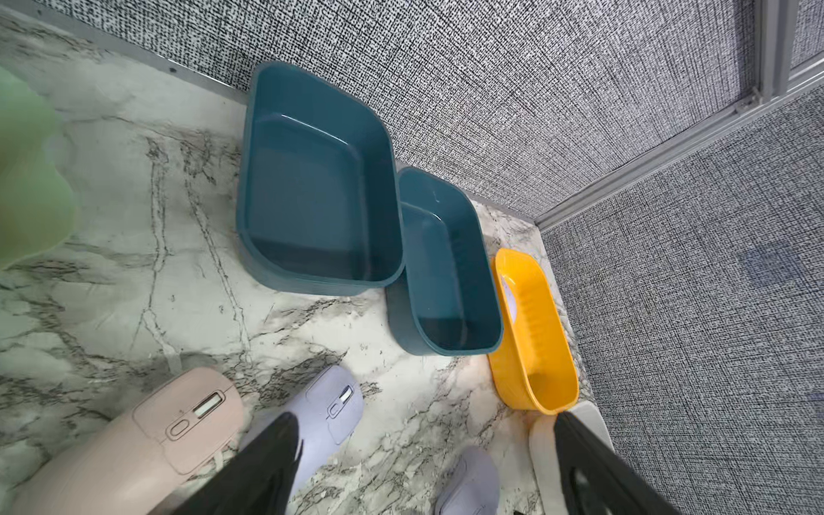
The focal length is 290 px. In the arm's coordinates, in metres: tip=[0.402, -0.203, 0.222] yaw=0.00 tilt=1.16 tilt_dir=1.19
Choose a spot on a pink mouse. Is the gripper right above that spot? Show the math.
Pink mouse: pixel (118, 473)
Where the gripper would land: (252, 441)
Gap right in the image ≈ -0.073 m
Gap up in the image ≈ -0.015 m
Image right, in the arm's axes = (cos(yaw), sin(yaw)) = (cos(0.00), sin(0.00)) = (1.000, 0.000)
Image up, in the arm's axes = (-sin(yaw), cos(yaw)) = (0.000, 1.000)
Move = gap right × image right + gap up × image up = -0.073 × (1.000, 0.000) + (-0.015) × (0.000, 1.000) = (-0.073, -0.015) m
New position = tip + move = (0.402, -0.203) + (-0.073, -0.015) = (0.329, -0.218) m
Length of the move = √((-0.073)² + (-0.015)²) = 0.075 m
Lined up (within 0.02 m)? 0.075 ≥ 0.02, so no
